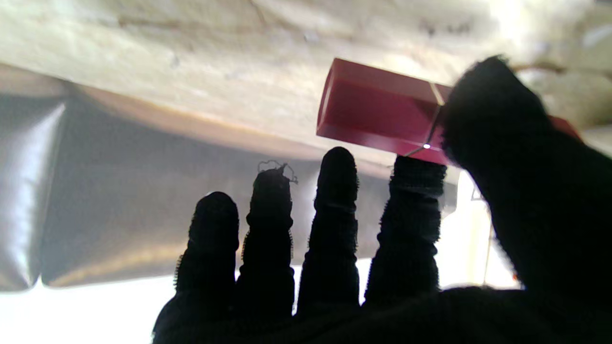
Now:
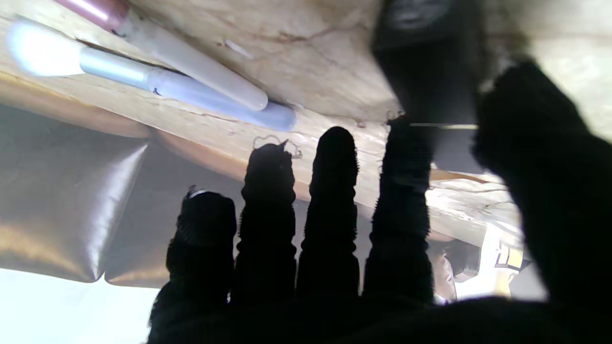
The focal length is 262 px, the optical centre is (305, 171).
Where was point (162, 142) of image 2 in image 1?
[86, 100]
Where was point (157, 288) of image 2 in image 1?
[117, 282]
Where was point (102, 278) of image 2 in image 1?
[39, 282]
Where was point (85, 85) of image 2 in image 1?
out of view
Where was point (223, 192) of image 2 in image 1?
[182, 157]
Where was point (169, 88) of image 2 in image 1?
out of view
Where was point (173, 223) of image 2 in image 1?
[124, 201]
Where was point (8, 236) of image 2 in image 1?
out of view
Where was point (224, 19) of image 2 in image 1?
out of view
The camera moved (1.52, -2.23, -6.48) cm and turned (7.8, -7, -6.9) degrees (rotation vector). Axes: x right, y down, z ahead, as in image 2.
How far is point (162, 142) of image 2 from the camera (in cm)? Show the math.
Match in image 1: (86, 100)
Lens distortion: small
With the camera's turn undone = (86, 100) rotated by (-7.8, 7, 6.9) degrees = (148, 120)
Parallax in y = 120 − 142 = -22 px
Pixels from centre = 120 − 171 = -51 px
Depth = (focal length × move down − pixels from centre × move ahead) ÷ parallax = (262 × (-2.23) − (-51) × (-6.48)) ÷ (-22) = (-584.26 − 330.48) ÷ (-22) = -914.74 ÷ (-22) = 41.6 cm
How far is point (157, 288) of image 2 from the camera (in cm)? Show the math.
Match in image 1: (117, 282)
Lens distortion: small
With the camera's turn undone = (117, 282) rotated by (-7.8, 7, 6.9) degrees = (139, 294)
Parallax in x = 139 − 157 = -18 px
Pixels from centre = 139 − 305 = -166 px
Depth = (focal length × move right − pixels from centre × move ahead) ÷ parallax = (262 × 1.52 − (-166) × (-6.48)) ÷ (-18) = (398.24 − 1075.68) ÷ (-18) = -677.44 ÷ (-18) = 37.6 cm
